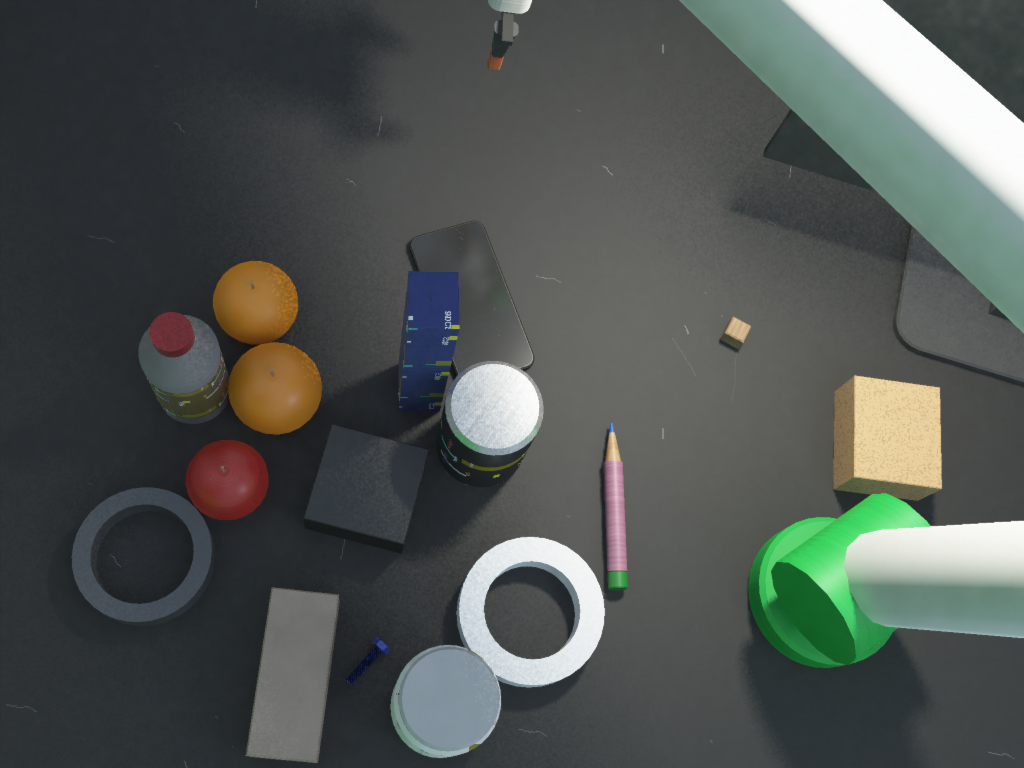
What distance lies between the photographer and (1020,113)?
33.61 inches

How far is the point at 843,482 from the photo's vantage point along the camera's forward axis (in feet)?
3.257

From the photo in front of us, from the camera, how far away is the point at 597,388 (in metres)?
1.016

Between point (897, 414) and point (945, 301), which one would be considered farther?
point (945, 301)

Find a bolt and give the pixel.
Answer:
[368, 660]

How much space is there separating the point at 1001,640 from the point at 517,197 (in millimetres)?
560

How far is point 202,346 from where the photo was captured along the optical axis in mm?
870

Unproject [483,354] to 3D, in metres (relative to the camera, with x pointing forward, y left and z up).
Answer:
(1.004, 0.024, 0.025)

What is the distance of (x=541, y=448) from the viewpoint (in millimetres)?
993

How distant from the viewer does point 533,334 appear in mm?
1024

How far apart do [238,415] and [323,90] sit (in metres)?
0.326

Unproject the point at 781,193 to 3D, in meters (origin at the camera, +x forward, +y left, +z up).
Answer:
(1.100, -0.250, 0.176)

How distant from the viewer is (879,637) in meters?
0.862

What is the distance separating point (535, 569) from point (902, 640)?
31.0 cm

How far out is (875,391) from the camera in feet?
3.273

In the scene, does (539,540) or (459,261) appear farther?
(459,261)

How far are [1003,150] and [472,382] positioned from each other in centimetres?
43.9

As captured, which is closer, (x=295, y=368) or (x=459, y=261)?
(x=295, y=368)

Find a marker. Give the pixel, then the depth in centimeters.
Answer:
[615,516], 96.6 centimeters
